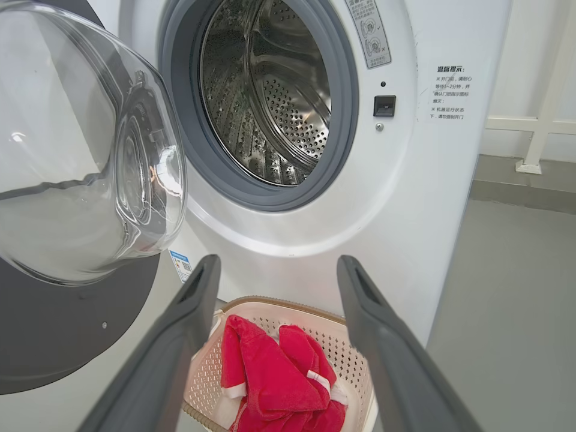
Q: Need to know the nearer one: the pale rail at column 563, row 126 or the surface at column 180, row 29.
A: surface at column 180, row 29
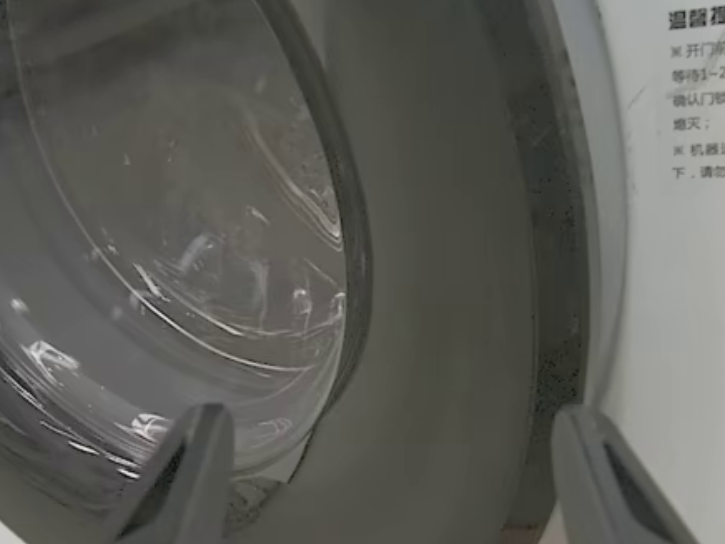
Q: Need to know the nearer one: the surface at column 474, row 539 or the surface at column 522, row 230.
A: surface at column 522, row 230
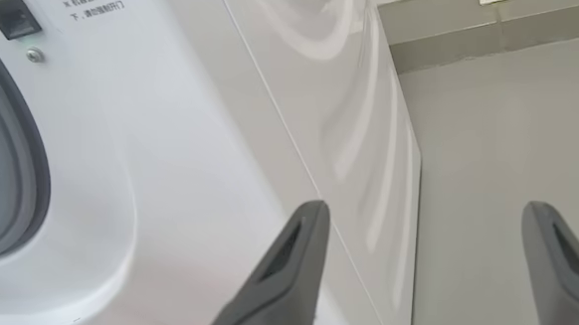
Q: Need to know the nearer one: the surface at column 126, row 158 or the surface at column 299, row 21.
A: surface at column 126, row 158
